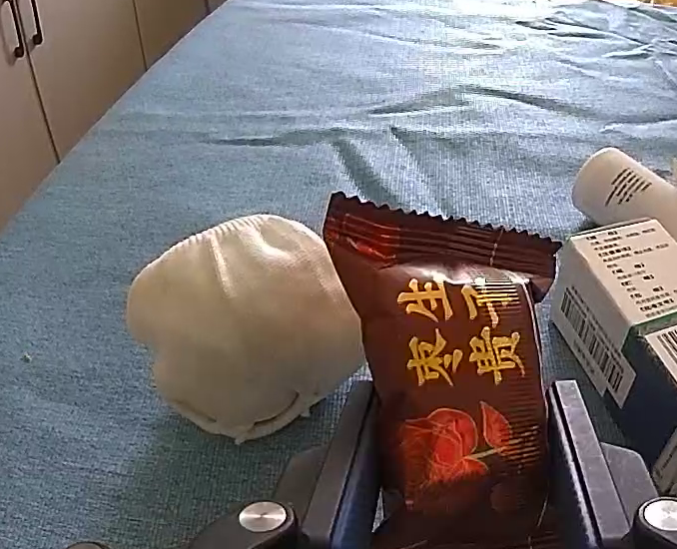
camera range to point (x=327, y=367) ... 16.3 cm.
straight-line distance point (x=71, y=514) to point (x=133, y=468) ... 2.4 cm.
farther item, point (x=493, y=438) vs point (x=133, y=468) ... Point (x=133, y=468).
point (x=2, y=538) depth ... 14.9 cm.
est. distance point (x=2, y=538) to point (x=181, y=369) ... 8.0 cm.
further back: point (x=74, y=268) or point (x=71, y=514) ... Point (x=74, y=268).
